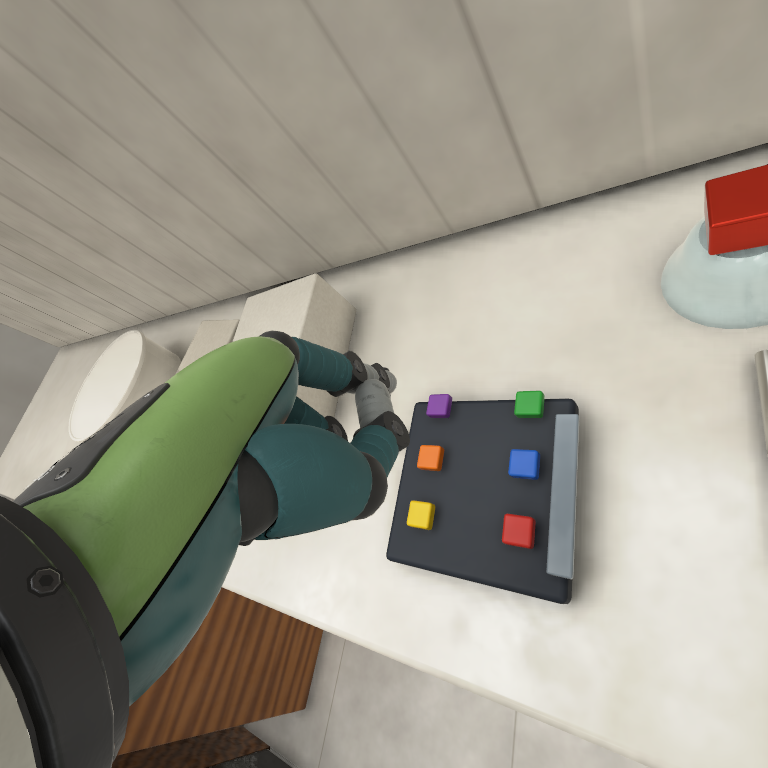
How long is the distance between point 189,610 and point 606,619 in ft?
1.19

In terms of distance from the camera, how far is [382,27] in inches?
14.93

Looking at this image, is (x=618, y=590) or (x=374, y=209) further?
(x=374, y=209)

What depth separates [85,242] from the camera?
2.739ft

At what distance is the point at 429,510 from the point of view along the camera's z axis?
41.2cm

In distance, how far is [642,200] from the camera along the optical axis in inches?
18.21

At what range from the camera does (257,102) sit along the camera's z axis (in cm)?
47.4

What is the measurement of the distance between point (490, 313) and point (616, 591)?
0.32 m

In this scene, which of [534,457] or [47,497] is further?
[534,457]

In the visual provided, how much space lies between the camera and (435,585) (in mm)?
414

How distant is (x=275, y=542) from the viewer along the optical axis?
0.56m

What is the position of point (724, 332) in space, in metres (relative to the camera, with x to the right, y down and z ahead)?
(0.302, -0.046, 0.364)

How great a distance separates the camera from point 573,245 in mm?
489

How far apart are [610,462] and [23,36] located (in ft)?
2.52

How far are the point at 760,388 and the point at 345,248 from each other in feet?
1.83

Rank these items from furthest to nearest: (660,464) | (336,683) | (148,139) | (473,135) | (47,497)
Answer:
(336,683) > (148,139) > (473,135) > (660,464) > (47,497)

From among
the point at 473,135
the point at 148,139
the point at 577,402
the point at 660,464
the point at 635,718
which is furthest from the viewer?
the point at 148,139

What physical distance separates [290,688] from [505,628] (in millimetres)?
1335

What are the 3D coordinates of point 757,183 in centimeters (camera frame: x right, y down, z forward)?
(27.8, -14.9, 30.6)

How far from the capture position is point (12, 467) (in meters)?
1.32

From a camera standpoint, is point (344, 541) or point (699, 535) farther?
point (344, 541)

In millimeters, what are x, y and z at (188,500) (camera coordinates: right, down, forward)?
(-37, 22, 77)

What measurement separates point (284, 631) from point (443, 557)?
3.977 ft
